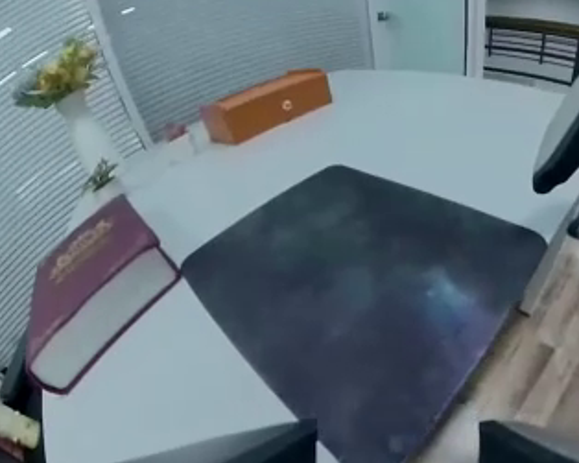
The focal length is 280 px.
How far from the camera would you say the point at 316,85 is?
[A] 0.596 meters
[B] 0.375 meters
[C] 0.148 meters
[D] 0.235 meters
[A]
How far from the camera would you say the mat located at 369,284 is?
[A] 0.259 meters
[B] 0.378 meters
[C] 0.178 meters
[C]
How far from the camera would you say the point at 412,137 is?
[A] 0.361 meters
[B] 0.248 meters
[A]
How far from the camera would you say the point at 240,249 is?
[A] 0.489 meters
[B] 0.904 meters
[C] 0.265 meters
[C]
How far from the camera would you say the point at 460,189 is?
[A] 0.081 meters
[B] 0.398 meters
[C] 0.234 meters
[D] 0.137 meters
[C]
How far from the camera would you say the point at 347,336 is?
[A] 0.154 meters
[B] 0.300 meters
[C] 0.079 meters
[A]
